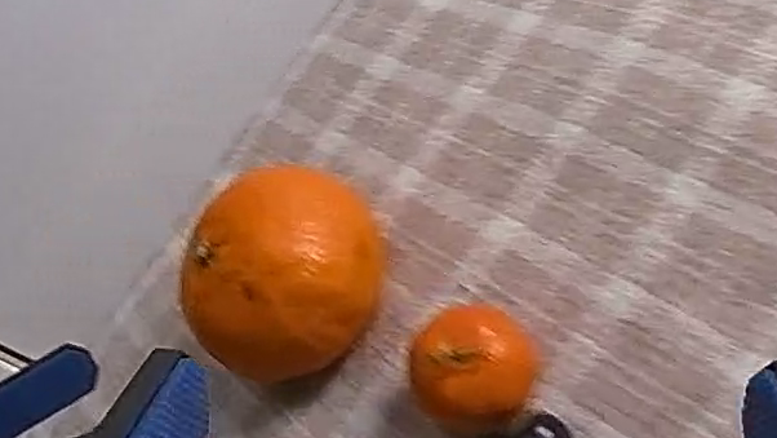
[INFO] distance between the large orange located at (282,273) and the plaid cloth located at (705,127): 13.9 cm
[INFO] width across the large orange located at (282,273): 6.6 cm
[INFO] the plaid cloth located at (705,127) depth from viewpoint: 24.6 cm
